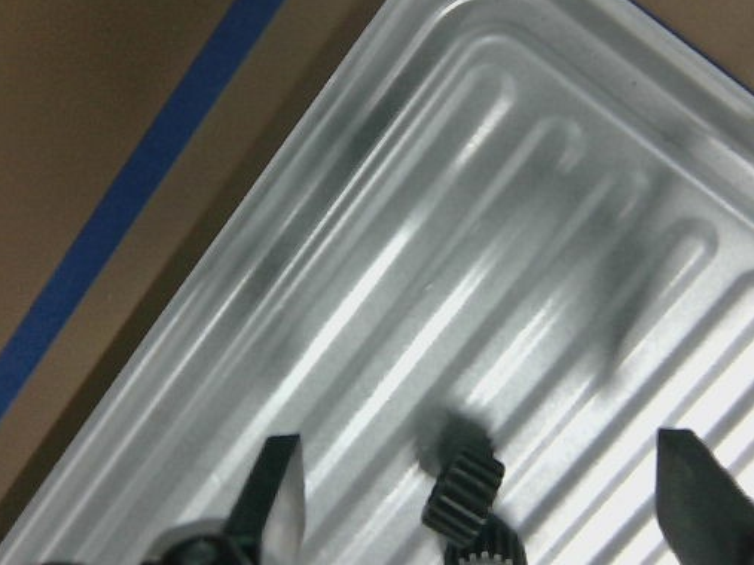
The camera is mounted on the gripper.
<question>What's the planar correction from the current tool axis to the ribbed silver tray at pixel x=513, y=147, in inches? Leave out the unit. Use signs: + is right and down.</question>
<answer>0.4, -2.8</answer>
<question>Forward distance along the gripper's pointing direction, fingertips to the ribbed silver tray at pixel x=513, y=147, in inches? Leave out the unit.</question>
<answer>0.4</answer>
<question>What horizontal-and-vertical displacement aligns the gripper with the bearing gear at pixel x=463, y=494, in inches? Leave out the unit. Use signs: + is right and down.</question>
<answer>-0.1, 0.4</answer>
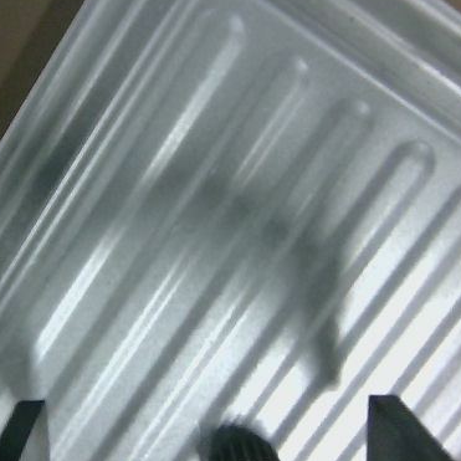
<question>What's the planar correction from the current tool axis to the ribbed metal tray at pixel x=172, y=195, in inches? Leave out the unit. Use signs: + is right and down.</question>
<answer>-0.4, -2.4</answer>
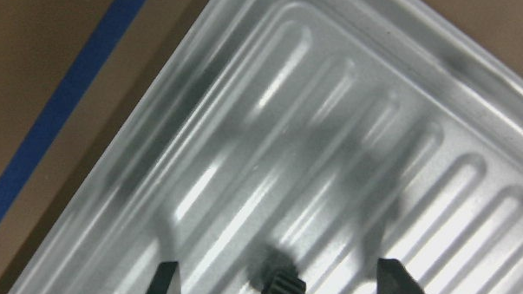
<question>What's the planar correction from the current tool axis to the tray at pixel x=227, y=52, in inches? Leave out the unit. Positive means right and down.</question>
<answer>-0.7, -3.4</answer>
